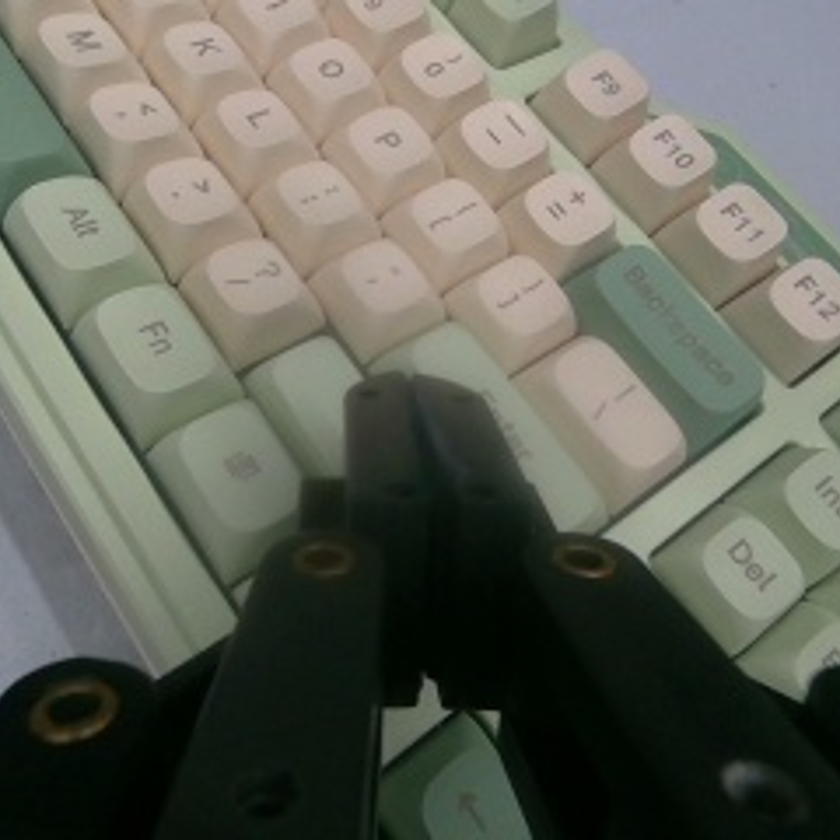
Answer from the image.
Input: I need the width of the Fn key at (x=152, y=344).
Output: 17mm.
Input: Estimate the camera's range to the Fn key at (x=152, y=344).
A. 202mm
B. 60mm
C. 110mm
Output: C.
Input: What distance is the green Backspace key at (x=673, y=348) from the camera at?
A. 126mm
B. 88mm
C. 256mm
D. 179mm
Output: A.
